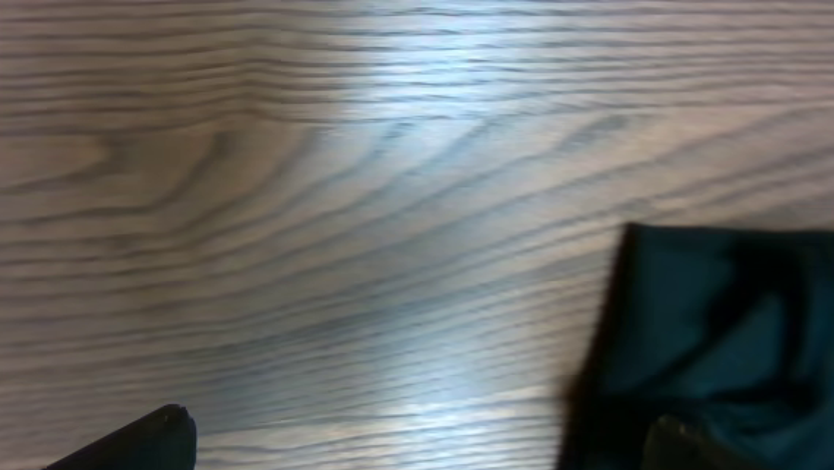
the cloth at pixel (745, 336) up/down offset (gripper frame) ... 0.03 meters down.
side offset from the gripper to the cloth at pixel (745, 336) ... 0.12 meters to the right.
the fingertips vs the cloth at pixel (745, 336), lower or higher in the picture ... Lower.
